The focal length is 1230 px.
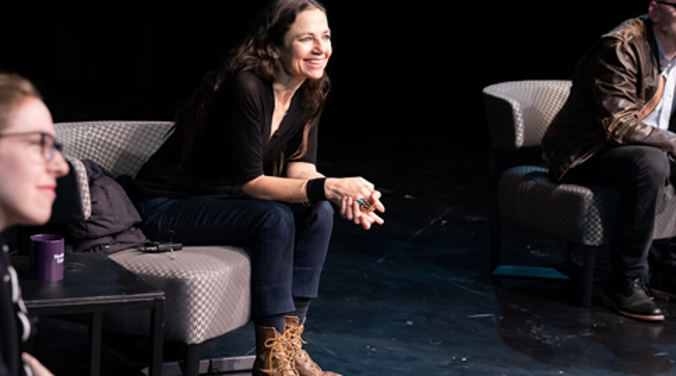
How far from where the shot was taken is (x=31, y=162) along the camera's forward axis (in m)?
1.79

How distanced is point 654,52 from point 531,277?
3.34 ft

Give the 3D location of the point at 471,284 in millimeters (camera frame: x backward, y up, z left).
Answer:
(-4896, -382, -529)

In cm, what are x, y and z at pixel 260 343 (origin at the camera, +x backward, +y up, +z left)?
(-351, -44, 22)

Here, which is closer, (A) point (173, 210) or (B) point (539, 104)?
(A) point (173, 210)

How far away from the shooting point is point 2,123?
1.76 meters

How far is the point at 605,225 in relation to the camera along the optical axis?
464cm

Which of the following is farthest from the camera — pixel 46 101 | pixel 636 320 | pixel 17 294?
pixel 46 101

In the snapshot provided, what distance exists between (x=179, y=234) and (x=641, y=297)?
1.89 metres

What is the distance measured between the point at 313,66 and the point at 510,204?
5.18ft

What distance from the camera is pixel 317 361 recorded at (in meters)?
3.92

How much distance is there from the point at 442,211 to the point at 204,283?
9.95 feet

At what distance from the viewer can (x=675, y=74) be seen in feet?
15.9

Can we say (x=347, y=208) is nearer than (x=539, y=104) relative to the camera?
Yes

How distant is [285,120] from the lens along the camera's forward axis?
373cm

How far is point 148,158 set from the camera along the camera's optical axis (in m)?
3.94

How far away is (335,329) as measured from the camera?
425 centimetres

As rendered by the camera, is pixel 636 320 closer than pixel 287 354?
No

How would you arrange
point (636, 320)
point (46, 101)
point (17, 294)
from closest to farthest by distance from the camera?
1. point (17, 294)
2. point (636, 320)
3. point (46, 101)

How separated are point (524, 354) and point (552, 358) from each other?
0.30ft

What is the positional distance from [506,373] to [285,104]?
1.09m

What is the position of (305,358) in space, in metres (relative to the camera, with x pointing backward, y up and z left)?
(-3.62, -0.50, 0.10)

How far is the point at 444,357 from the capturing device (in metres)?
4.01
